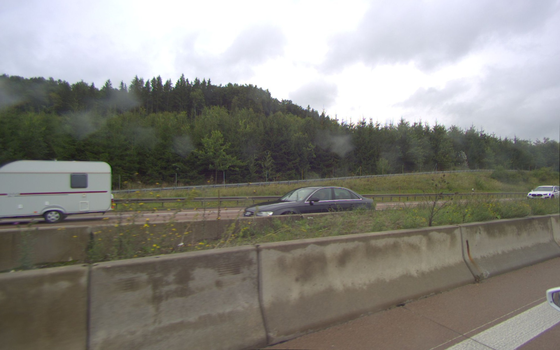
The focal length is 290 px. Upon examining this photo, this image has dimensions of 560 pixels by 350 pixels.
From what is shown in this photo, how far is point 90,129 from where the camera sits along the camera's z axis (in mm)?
32255

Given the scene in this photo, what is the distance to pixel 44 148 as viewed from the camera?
39.6m

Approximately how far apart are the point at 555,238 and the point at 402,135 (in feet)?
170

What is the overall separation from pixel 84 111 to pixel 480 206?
3818 centimetres

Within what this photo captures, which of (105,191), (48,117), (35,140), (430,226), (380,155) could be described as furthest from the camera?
(380,155)

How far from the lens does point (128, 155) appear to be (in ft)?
106

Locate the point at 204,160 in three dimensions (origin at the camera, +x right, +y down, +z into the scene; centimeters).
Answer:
(-950, -199, 3531)

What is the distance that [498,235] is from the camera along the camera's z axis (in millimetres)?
5147

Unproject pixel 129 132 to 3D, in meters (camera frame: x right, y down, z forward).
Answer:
(-20.12, -5.61, 37.93)

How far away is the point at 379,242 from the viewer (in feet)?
11.9

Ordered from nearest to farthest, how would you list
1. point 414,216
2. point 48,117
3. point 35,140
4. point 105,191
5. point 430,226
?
point 430,226
point 414,216
point 105,191
point 35,140
point 48,117

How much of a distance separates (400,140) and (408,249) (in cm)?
5858

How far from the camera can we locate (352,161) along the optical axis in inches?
1935

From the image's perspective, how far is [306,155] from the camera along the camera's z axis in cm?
4482

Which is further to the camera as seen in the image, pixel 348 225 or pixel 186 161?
pixel 186 161

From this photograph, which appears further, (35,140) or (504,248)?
(35,140)

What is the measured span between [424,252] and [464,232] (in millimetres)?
1111

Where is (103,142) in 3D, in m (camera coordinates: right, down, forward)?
(-20.44, -3.83, 32.90)

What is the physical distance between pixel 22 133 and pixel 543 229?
151 feet

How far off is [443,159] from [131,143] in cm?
6204

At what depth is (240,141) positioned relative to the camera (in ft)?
128

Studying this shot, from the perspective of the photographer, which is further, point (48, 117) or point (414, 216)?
point (48, 117)

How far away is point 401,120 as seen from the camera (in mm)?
56700
